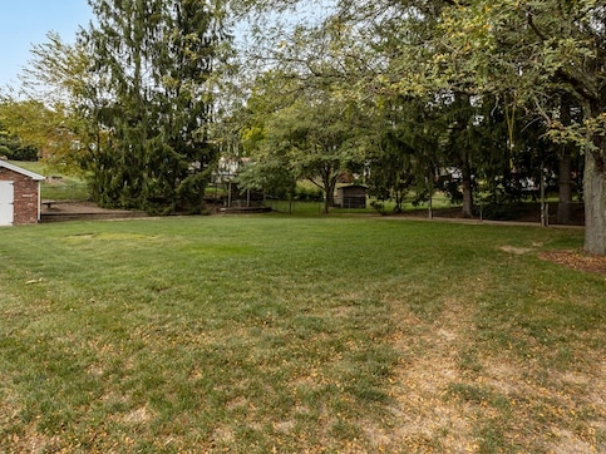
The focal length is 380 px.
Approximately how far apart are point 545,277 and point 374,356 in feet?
13.9

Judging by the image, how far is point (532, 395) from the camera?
298 cm

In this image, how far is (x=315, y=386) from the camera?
3028mm

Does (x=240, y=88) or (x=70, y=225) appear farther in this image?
(x=70, y=225)

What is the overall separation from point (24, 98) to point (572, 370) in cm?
2518

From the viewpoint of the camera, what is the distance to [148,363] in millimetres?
3327

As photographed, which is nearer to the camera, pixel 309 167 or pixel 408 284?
pixel 408 284

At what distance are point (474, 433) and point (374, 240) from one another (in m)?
7.77

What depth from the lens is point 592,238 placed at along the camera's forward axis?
27.4 ft

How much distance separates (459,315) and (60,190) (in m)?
27.3

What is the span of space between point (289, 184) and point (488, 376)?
1993cm

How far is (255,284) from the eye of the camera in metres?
5.77

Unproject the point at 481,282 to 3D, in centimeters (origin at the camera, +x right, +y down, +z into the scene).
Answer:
(279, 87, 607)

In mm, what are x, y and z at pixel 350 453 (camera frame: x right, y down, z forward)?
(285, 1366, 2352)

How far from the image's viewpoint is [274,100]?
6744mm

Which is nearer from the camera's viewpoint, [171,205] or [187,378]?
[187,378]

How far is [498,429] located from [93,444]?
259 centimetres

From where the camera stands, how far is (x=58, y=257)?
762 cm

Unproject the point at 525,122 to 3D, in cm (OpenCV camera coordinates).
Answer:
(791, -375, 1366)

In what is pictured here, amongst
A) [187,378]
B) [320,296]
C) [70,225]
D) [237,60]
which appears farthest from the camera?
[70,225]

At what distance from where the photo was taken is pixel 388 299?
5.21 metres

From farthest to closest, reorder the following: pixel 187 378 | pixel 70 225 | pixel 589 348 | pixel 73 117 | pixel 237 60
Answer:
1. pixel 73 117
2. pixel 70 225
3. pixel 237 60
4. pixel 589 348
5. pixel 187 378

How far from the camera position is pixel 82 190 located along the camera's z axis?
2458 cm
